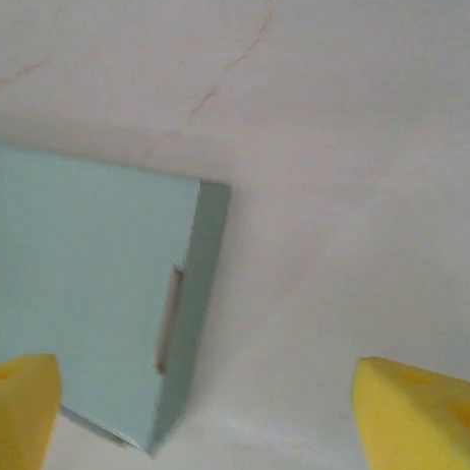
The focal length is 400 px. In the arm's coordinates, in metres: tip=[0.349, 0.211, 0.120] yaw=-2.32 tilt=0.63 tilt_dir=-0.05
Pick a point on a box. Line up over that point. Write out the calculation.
Box: at (50, 283)
Where the gripper would land: (299, 304)
Error right in the picture: about -0.128 m
Error up in the picture: about 0.005 m
Picture right, in the arm's axes = (cos(yaw), sin(yaw)) = (cos(-2.32), sin(-2.32)) = (-0.681, -0.732)
Picture up, in the arm's axes = (-sin(yaw), cos(yaw)) = (0.732, -0.681)
Move = error right * picture right + error up * picture up = -0.128 * (-0.681, -0.732) + 0.005 * (0.732, -0.681) = (0.091, 0.090) m
Target = tip + move = (0.349, 0.211) + (0.091, 0.090) = (0.440, 0.301) m
Length of the move = sqrt(0.091^2 + 0.090^2) = 0.128 m
Lined up before the move (within 0.02 m)? 0.128 >= 0.02, so no
